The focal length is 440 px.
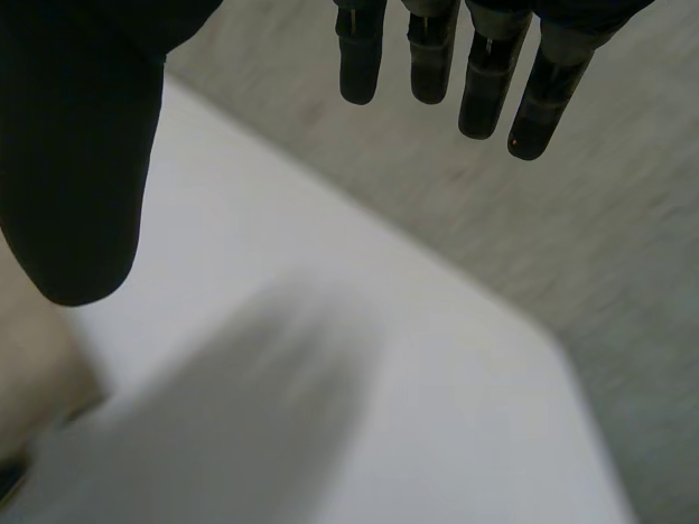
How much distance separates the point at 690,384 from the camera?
1.937ft

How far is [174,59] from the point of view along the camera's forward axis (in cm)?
58.8

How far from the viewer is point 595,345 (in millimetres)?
602

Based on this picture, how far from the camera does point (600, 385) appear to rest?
62.1 cm

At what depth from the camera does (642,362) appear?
0.595 meters

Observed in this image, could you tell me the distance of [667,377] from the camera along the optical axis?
595 mm

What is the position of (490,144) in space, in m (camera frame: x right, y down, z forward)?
(0.173, -0.144, 0.542)

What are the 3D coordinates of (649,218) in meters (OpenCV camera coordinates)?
(0.361, -0.052, 0.531)

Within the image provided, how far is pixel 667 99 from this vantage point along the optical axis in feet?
1.589

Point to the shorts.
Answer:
[22,373]

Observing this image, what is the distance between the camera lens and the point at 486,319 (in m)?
0.548

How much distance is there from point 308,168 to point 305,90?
0.101 meters

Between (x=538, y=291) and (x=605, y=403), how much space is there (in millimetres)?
199

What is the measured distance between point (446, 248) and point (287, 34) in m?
0.343

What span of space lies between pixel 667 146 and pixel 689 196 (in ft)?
0.219
